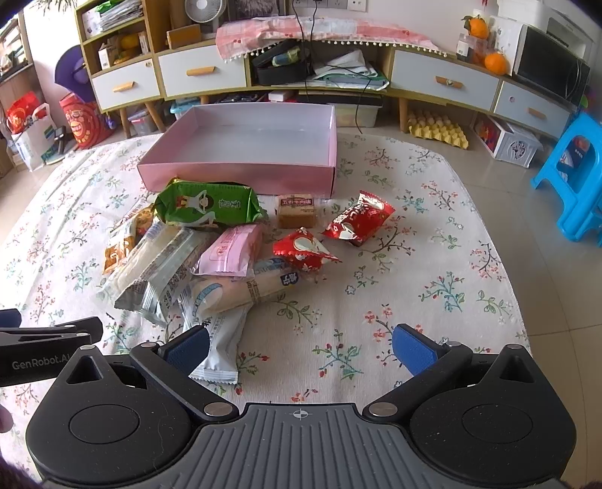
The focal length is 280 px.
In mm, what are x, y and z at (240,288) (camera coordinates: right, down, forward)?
(-49, 23, 222)

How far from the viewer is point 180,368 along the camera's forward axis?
9.7 centimetres

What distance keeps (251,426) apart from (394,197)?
330 millimetres

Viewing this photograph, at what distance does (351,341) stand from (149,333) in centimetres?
18.0

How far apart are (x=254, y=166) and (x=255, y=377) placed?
0.216 m

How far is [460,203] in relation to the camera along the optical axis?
329 millimetres

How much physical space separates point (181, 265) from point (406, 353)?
180 millimetres

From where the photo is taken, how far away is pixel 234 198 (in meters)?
0.252

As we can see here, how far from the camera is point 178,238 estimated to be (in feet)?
0.788

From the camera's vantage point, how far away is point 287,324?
0.765 ft

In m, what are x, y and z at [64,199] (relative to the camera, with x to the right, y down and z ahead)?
(-0.411, -0.104, 0.349)

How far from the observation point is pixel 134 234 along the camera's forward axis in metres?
0.272

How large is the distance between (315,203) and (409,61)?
89.8 centimetres

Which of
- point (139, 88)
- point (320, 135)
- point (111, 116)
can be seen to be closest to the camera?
point (320, 135)

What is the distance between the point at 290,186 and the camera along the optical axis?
316mm

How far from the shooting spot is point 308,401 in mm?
193

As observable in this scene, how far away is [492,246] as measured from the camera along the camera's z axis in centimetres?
27.8

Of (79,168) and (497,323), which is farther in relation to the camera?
(79,168)

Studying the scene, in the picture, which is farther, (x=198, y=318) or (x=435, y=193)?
(x=435, y=193)

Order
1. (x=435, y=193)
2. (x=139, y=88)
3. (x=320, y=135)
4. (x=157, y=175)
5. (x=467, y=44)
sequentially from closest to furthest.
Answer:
1. (x=157, y=175)
2. (x=435, y=193)
3. (x=320, y=135)
4. (x=467, y=44)
5. (x=139, y=88)

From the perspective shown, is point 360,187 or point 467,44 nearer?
point 360,187

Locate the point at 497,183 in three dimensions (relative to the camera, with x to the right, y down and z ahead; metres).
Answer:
(0.791, -0.307, 0.906)

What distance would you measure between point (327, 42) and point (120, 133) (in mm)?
1115
